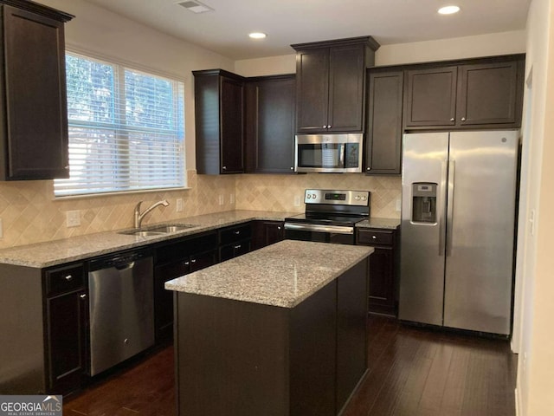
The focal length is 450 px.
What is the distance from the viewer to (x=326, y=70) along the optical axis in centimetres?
461

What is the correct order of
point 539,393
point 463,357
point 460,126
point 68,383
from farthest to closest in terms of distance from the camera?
point 460,126 > point 463,357 > point 68,383 > point 539,393

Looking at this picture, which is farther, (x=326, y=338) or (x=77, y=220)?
(x=77, y=220)

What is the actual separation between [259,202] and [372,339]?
93.1 inches

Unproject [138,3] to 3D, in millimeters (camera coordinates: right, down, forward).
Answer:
(-1082, -1597, 3531)

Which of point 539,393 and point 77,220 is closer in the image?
point 539,393

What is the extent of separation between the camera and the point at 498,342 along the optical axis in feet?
12.5

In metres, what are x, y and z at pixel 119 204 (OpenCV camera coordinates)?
(-1.37, -0.03, 3.90)

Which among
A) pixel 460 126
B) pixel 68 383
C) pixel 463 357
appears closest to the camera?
pixel 68 383

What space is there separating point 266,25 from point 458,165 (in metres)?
2.10

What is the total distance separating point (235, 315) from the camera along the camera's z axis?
2035mm

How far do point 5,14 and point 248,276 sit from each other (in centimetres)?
206

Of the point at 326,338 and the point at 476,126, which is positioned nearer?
the point at 326,338

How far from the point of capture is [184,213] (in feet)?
15.5

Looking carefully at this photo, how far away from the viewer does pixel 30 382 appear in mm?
2723

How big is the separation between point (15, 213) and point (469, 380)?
3.30 meters

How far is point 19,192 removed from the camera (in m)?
3.06

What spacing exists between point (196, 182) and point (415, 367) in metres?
2.87

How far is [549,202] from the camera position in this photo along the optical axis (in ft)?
6.52

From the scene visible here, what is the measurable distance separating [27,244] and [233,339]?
188 cm

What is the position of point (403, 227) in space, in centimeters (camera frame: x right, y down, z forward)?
(116, 18, 411)

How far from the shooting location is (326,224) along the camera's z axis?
4.50 m

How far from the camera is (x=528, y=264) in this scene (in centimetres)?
252
